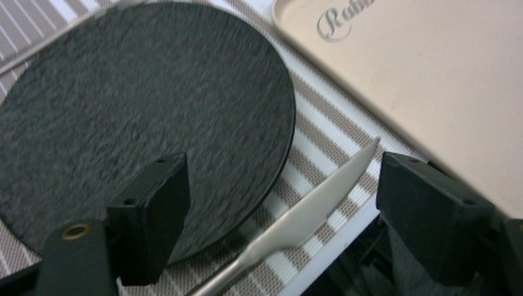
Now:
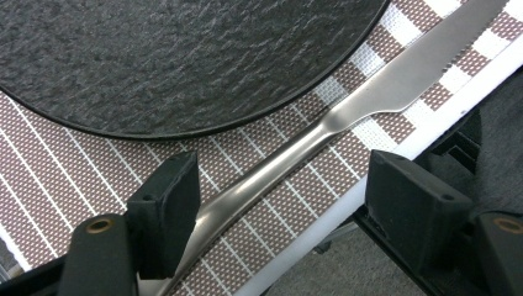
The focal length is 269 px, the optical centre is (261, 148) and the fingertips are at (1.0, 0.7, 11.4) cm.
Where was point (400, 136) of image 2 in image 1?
[300, 265]
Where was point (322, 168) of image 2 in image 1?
[243, 291]
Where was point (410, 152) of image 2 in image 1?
[307, 280]
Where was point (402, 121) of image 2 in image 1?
[302, 253]
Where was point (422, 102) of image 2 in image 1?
[315, 238]
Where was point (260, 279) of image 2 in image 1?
out of view
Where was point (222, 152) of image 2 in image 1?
[173, 282]
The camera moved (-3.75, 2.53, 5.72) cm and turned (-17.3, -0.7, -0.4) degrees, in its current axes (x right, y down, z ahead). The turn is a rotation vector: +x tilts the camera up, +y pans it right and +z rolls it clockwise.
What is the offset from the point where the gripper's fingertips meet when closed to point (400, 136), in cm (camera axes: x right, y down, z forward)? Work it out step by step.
In image 1: (300, 265)
Lens distortion: small
With the camera's turn undone = (300, 265) rotated by (17.3, 0.7, 0.4) degrees = (300, 178)
Shift in x = 300 − 400 = -100 px
Pixels from centre = 300 − 261 = 39 px
Depth = (focal length × move right − pixels from centre × move ahead) ÷ shift = (269 × (-3.75) − 39 × 5.72) ÷ (-100) = (-1008.75 − 223.08) ÷ (-100) = -1231.83 ÷ (-100) = 12.3 cm
Right of the camera = (x − centre x) × depth ÷ focal length = (400 − 261) × 12.3 ÷ 269 = 6.4 cm
Down from the camera = (y − centre y) × depth ÷ focal length = (136 − 148) × 12.3 ÷ 269 = -0.5 cm
From the fingertips = (right, down, depth) − fingertips = (6.4, -0.5, 12.3) − (1.0, 0.7, 11.4) = (5.4, -1.2, 0.9) cm
Between the fingers? no
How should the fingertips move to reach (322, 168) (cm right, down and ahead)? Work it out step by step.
In image 1: (243, 291)
Lens distortion: small
With the camera's turn undone = (243, 291) rotated by (17.3, 0.7, 0.4) degrees = (247, 199)
Shift in x = 247 − 322 = -75 px
Pixels from centre = 247 − 261 = -14 px
Depth = (focal length × move right − pixels from centre × move ahead) ÷ shift = (269 × (-3.75) − (-14) × 5.72) ÷ (-75) = (-1008.75 − (-80.08)) ÷ (-75) = -928.67 ÷ (-75) = 12.4 cm
Right of the camera = (x − centre x) × depth ÷ focal length = (322 − 261) × 12.4 ÷ 269 = 2.8 cm
Down from the camera = (y − centre y) × depth ÷ focal length = (168 − 148) × 12.4 ÷ 269 = 0.9 cm
From the fingertips = (right, down, depth) − fingertips = (2.8, 0.9, 12.4) − (1.0, 0.7, 11.4) = (1.8, 0.2, 1.0) cm
Between the fingers? maybe
